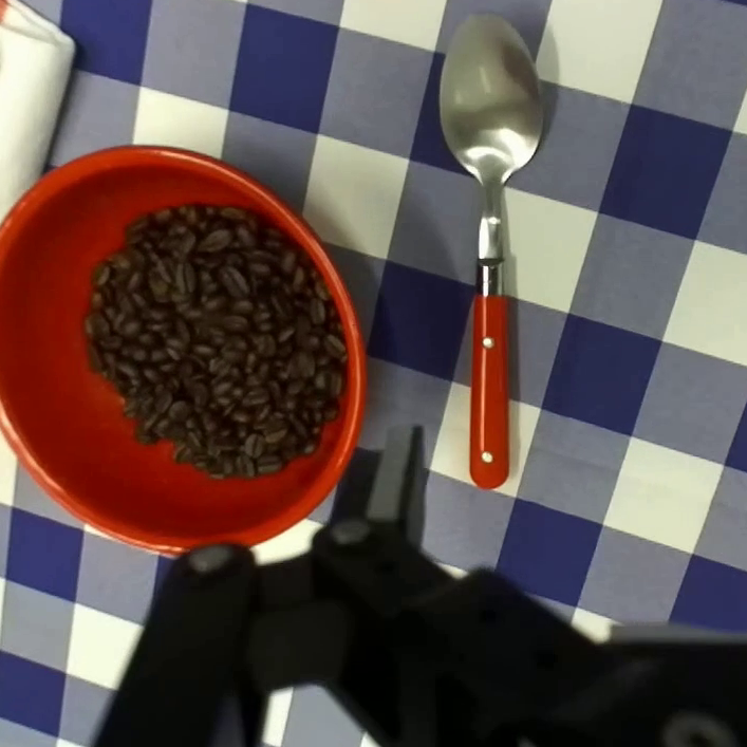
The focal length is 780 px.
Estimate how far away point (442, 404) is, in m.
0.342
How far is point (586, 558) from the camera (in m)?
0.349
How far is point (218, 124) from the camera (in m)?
0.327
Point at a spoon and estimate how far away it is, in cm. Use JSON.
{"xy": [489, 378], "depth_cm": 32.2}
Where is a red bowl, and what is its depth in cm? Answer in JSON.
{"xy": [37, 357], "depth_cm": 32.8}
